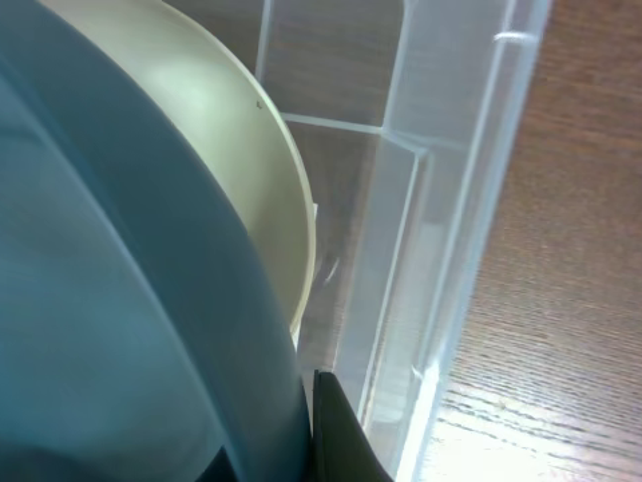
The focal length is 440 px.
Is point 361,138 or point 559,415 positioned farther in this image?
point 559,415

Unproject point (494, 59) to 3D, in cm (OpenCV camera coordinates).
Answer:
(8.6, -9.1, 22.3)

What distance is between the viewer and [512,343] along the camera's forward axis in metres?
0.252

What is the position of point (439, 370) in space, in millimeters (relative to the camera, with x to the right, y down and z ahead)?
(68, 75, 258)

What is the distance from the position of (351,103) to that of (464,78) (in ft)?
0.190

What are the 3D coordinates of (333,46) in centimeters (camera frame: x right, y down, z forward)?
(0.6, -9.9, 22.2)

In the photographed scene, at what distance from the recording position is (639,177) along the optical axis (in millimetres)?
231

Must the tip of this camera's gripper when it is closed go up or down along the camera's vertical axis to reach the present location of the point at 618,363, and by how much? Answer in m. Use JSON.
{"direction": "down", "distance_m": 0.033}

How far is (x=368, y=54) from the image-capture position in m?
0.223

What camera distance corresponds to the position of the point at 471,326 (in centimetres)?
25.1

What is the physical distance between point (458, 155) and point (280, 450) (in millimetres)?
199

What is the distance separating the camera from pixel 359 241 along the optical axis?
0.244m

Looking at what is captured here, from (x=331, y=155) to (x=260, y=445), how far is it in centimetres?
18.7

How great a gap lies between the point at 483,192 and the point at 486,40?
0.075 m

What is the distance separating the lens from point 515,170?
0.765ft

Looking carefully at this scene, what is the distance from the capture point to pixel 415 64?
8.84 inches

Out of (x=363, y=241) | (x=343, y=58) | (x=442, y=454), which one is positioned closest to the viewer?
(x=343, y=58)

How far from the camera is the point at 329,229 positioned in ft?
0.797

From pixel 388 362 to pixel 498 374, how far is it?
62mm

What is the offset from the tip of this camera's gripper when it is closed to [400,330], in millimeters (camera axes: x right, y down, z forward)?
(53, 17, 159)

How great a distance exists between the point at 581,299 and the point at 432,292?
0.079 m

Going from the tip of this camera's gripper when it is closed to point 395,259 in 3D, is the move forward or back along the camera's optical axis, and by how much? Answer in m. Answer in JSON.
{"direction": "forward", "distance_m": 0.151}

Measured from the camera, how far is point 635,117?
226 mm

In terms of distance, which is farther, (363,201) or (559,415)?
(559,415)

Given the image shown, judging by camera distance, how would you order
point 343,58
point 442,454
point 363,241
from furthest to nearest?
point 442,454 > point 363,241 > point 343,58

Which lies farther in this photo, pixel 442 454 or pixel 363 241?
pixel 442 454

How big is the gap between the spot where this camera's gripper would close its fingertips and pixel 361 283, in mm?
158
